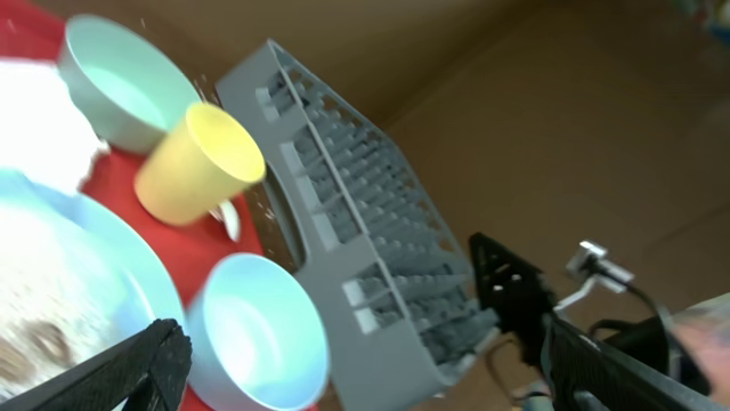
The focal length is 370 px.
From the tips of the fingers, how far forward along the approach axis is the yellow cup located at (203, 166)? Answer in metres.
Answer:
0.18 m forward.
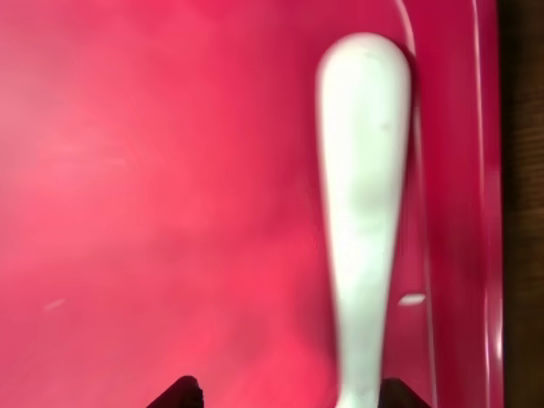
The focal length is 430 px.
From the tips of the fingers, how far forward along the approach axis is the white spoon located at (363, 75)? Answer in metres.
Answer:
0.04 m forward.
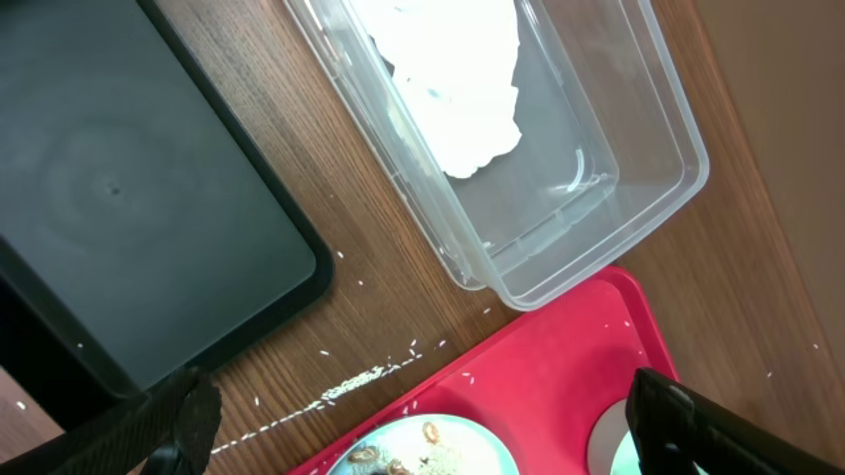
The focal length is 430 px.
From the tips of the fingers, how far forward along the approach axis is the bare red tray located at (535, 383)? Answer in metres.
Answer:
0.22 m forward.
